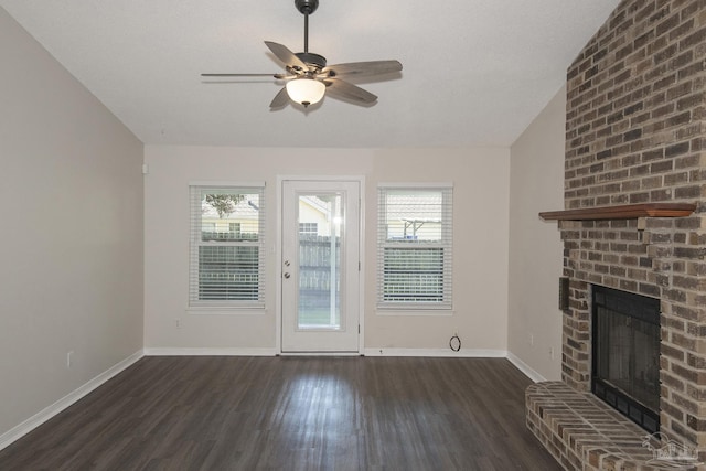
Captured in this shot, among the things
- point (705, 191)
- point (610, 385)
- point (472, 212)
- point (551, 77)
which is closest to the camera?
point (705, 191)

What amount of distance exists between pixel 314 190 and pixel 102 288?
7.63 ft

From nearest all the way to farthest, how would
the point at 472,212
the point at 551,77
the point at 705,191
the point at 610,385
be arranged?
the point at 705,191
the point at 610,385
the point at 551,77
the point at 472,212

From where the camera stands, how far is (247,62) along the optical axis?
11.4 ft

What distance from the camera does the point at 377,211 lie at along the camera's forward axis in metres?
5.00

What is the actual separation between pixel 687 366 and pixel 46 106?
4.42 meters

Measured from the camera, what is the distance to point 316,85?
243cm

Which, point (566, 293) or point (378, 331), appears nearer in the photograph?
point (566, 293)

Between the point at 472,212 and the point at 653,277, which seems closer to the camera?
the point at 653,277

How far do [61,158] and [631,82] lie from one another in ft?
13.4

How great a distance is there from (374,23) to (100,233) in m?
3.02

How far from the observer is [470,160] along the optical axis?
16.3 ft

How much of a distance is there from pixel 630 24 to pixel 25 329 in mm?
4473

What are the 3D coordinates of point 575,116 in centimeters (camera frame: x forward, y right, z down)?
(342, 172, -92)

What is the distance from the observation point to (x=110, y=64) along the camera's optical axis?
3500 mm

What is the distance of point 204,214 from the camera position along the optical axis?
5.02 meters

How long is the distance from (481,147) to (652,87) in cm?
245

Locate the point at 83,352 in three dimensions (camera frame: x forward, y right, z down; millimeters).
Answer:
(3779, -2302, 998)

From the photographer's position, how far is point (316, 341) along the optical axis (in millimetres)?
5020

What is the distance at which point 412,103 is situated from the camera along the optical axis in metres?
4.07

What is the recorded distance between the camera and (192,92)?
3916mm

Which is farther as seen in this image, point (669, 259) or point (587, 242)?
point (587, 242)

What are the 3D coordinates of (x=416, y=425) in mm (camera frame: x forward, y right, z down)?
(3260, 467, 1397)
